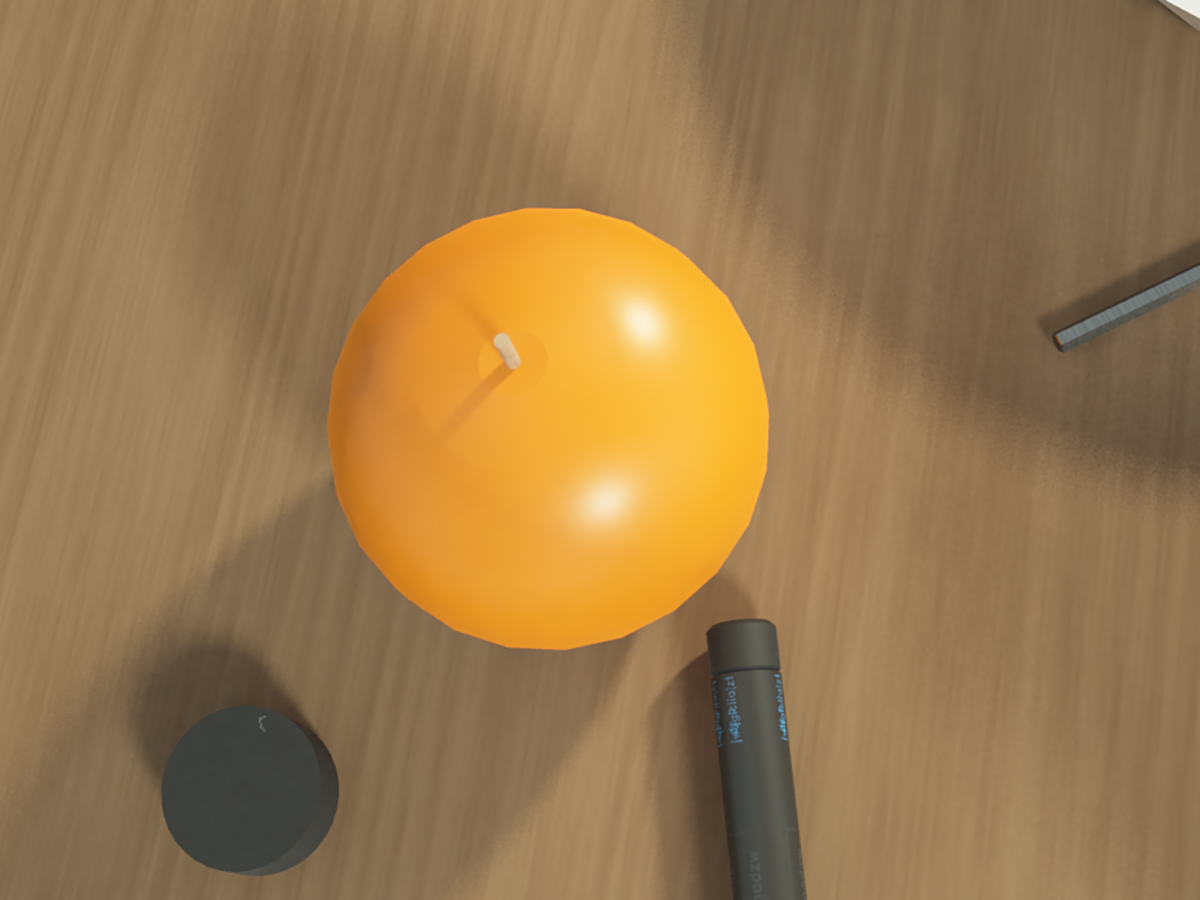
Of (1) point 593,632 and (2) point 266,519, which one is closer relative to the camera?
(1) point 593,632

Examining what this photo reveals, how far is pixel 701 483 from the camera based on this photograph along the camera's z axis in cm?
30.1

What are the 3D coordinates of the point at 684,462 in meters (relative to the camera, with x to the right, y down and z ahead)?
(0.014, 0.002, 0.298)

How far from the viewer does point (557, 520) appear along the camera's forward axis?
0.962 feet

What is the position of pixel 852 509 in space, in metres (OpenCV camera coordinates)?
(0.050, 0.012, 0.356)

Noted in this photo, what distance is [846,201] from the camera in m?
0.375

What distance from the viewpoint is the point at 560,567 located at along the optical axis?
0.297 meters

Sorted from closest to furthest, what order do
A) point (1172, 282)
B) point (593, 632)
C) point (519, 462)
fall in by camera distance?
point (519, 462)
point (593, 632)
point (1172, 282)

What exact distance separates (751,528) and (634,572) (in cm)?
6.1

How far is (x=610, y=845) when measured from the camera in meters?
0.343

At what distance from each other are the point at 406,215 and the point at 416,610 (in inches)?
3.45

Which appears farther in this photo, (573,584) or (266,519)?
(266,519)

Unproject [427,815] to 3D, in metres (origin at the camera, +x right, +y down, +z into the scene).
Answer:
(-0.034, 0.072, 0.350)

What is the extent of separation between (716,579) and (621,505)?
66 millimetres

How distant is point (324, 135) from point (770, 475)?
0.416 feet

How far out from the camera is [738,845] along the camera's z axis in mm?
329

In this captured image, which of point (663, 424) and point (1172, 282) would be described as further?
point (1172, 282)

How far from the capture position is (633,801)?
34.5cm

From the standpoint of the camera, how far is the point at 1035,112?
37.5cm

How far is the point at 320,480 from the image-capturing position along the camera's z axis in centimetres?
37.3

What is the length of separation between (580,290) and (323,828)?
12.2 cm

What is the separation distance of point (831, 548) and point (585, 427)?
8.2cm

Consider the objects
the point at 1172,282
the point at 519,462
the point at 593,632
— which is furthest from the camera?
the point at 1172,282
